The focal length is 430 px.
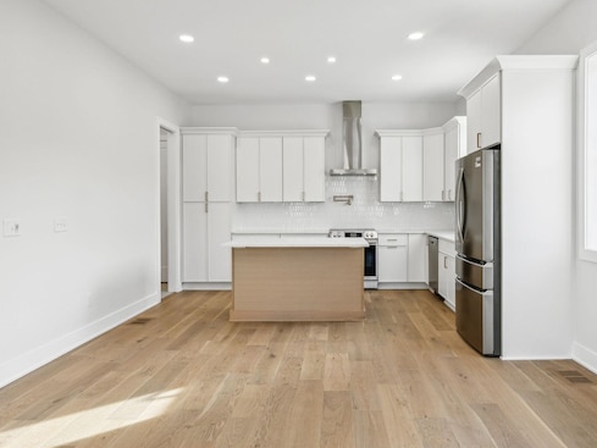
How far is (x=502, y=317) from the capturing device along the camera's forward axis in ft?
10.7

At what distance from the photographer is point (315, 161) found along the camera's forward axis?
631 cm

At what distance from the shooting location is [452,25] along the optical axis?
3.63 m

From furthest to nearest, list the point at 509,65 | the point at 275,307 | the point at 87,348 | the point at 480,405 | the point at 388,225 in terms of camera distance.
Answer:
1. the point at 388,225
2. the point at 275,307
3. the point at 87,348
4. the point at 509,65
5. the point at 480,405

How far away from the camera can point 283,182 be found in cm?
638

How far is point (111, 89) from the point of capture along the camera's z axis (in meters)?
4.46

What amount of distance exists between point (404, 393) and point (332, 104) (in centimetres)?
481

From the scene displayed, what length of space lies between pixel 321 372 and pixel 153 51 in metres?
3.55

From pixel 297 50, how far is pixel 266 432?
3509 mm

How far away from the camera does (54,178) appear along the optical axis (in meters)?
3.63

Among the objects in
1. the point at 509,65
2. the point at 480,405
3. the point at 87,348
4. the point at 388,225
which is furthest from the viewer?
the point at 388,225

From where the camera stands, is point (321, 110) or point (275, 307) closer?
point (275, 307)

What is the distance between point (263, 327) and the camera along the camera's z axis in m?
4.39

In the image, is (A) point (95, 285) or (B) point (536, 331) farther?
(A) point (95, 285)

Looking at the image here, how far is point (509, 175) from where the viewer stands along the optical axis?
3207mm

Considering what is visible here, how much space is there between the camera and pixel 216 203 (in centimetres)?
626

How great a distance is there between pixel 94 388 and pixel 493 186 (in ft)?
10.5

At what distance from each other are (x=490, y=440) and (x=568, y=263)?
1713mm

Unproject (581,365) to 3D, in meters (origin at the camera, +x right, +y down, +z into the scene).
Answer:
(2.10, 1.05, 3.06)

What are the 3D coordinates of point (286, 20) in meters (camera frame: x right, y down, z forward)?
(-0.10, -1.75, 3.65)

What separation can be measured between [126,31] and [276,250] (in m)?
2.49

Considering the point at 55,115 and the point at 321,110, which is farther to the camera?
the point at 321,110

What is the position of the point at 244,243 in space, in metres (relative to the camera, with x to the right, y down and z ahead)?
(-0.54, 0.20, 4.48)
